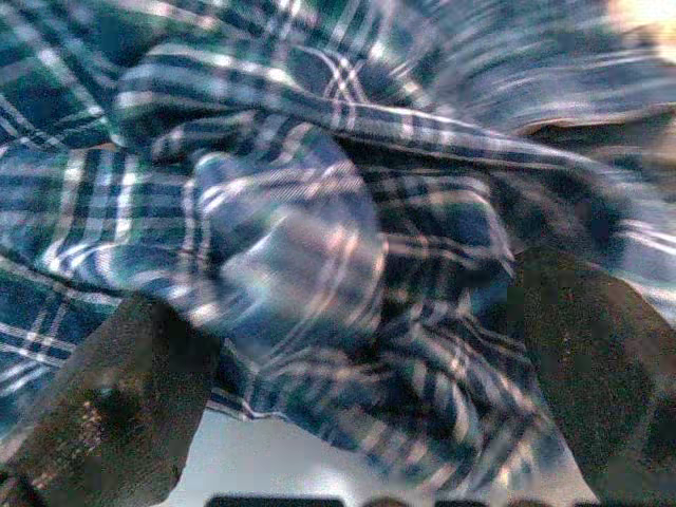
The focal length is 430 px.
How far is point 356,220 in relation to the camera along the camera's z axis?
7.4 cm

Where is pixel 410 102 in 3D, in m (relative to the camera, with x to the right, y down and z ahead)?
(0.019, -0.038, 0.112)

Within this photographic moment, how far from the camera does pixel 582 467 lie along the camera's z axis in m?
0.082

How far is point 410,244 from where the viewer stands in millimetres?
98

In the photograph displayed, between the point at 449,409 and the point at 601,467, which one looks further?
the point at 449,409

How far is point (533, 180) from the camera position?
110 millimetres

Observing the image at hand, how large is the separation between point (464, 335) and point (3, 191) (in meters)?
0.100

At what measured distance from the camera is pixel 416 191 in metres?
0.099

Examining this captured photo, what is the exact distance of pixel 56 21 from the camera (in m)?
0.079

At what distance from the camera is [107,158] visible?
0.282 ft

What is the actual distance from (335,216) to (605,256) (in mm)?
75

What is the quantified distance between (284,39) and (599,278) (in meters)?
0.080

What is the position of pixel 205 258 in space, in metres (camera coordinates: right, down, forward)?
(-0.024, 0.001, 0.077)

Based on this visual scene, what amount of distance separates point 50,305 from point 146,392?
0.150 feet

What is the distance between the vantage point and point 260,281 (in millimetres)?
68

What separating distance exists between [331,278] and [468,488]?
72mm

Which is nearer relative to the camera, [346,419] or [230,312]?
[230,312]

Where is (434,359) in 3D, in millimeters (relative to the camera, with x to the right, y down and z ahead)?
(22, 25, 99)

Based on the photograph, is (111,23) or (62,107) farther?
(62,107)

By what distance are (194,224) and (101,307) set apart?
0.096 feet

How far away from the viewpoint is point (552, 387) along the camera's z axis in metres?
0.082
